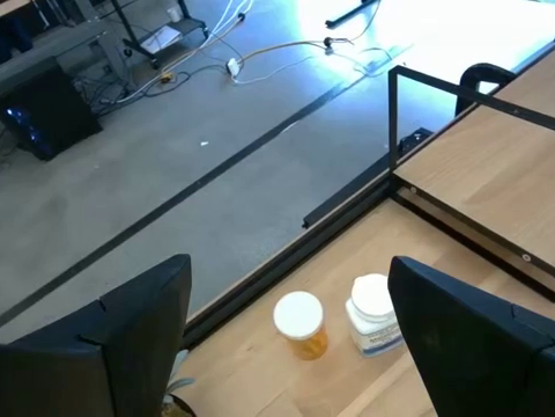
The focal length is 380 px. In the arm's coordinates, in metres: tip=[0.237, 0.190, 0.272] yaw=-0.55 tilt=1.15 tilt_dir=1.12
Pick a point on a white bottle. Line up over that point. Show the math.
White bottle: pixel (374, 313)
Spot straight below the gripper: below the picture
Gap right in the picture ≈ 0.043 m
Gap up in the picture ≈ 0.093 m
Picture right, in the arm's axes = (cos(yaw), sin(yaw)) = (cos(-0.55), sin(-0.55)) = (0.853, -0.523)
Picture up, in the arm's axes = (-sin(yaw), cos(yaw)) = (0.523, 0.853)
Move = gap right × picture right + gap up × picture up = 0.043 × (0.853, -0.523) + 0.093 × (0.523, 0.853) = (0.085, 0.057) m
New position = tip + move = (0.237, 0.190) + (0.085, 0.057) = (0.322, 0.247) m
Distance to move = √(0.085² + 0.057²) = 0.102 m
Already lined up (within 0.02 m)? 0.102 ≥ 0.02, so no
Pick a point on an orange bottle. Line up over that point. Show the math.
Orange bottle: pixel (301, 326)
Spot straight below the gripper: below the picture
Gap right in the picture ≈ -0.018 m
Gap up in the picture ≈ 0.099 m
Picture right, in the arm's axes = (cos(yaw), sin(yaw)) = (cos(-0.55), sin(-0.55)) = (0.853, -0.523)
Picture up, in the arm's axes = (-sin(yaw), cos(yaw)) = (0.523, 0.853)
Move = gap right × picture right + gap up × picture up = -0.018 × (0.853, -0.523) + 0.099 × (0.523, 0.853) = (0.036, 0.094) m
New position = tip + move = (0.237, 0.190) + (0.036, 0.094) = (0.273, 0.284) m
Distance to move = √(0.036² + 0.094²) = 0.101 m
Already lined up (within 0.02 m)? 0.101 ≥ 0.02, so no
